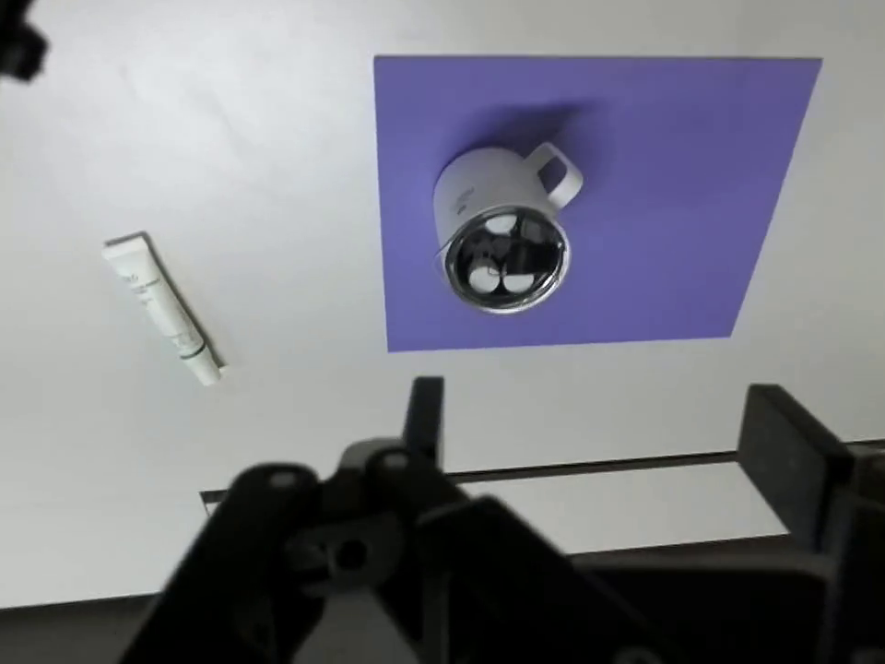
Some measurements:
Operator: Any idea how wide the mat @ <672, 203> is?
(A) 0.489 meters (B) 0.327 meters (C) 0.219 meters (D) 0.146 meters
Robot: (B)
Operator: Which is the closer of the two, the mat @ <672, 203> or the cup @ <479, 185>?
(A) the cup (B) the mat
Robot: (A)
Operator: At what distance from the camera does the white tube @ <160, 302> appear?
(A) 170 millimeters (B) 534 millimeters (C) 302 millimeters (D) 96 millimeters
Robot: (B)
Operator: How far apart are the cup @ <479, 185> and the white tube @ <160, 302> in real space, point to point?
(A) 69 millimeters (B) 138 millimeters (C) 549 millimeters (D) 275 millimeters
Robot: (D)
